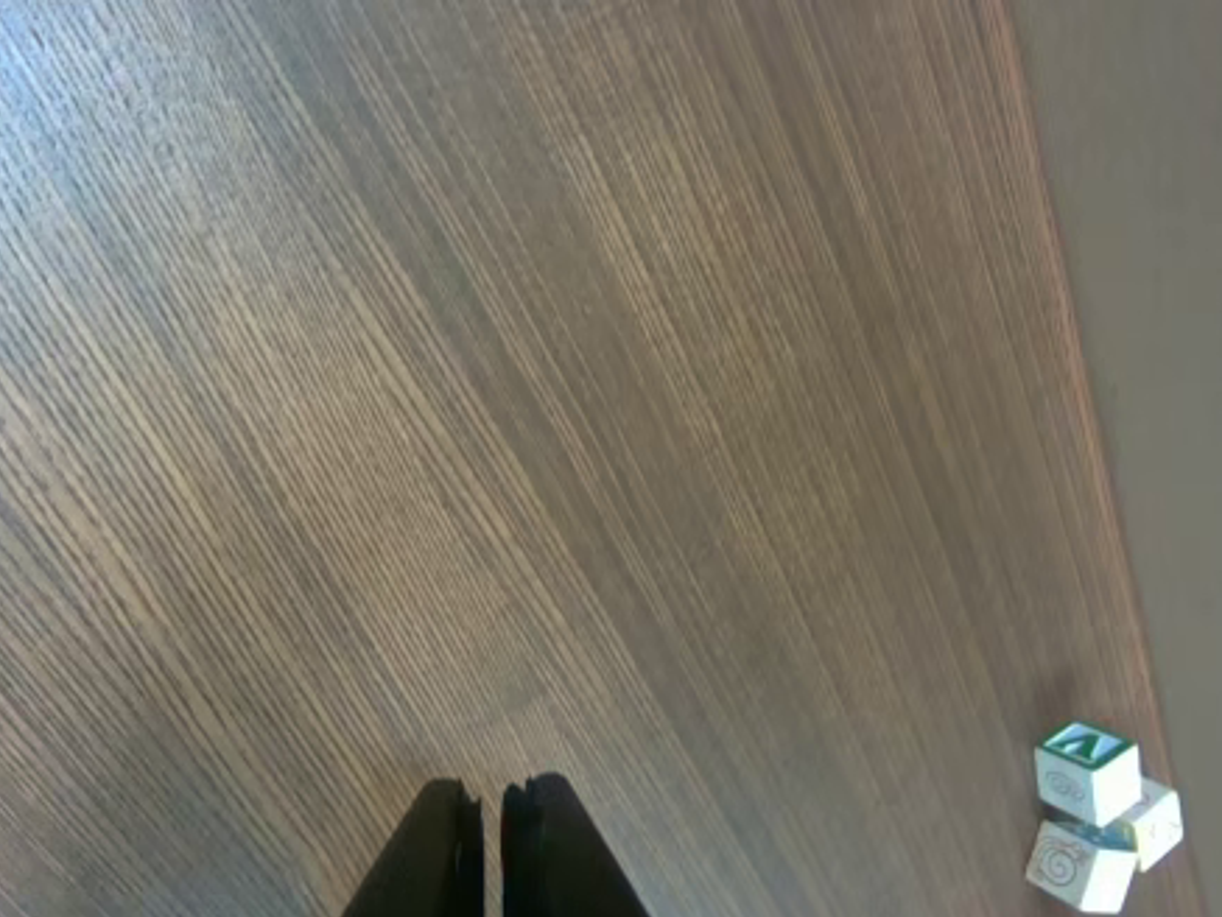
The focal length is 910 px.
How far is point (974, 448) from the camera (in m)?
0.371
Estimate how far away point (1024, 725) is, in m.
0.414
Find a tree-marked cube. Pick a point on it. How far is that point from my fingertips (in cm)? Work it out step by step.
Where the fingertips would meet: at (494, 826), depth ≈ 9.5 cm
Tree-marked cube: at (1089, 759), depth ≈ 40.0 cm
Ahead = object depth - fingertip depth = 40.0 - 9.5 = 30.5 cm
Right of the fingertips ≈ 26.2 cm
Down from the fingertips ≈ 7.9 cm
Straight-line distance = sqrt(ahead^2 + right^2 + down^2) = sqrt(30.5^2 + 26.2^2 + 7.9^2) = 41.0 cm
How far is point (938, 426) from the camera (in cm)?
36.1
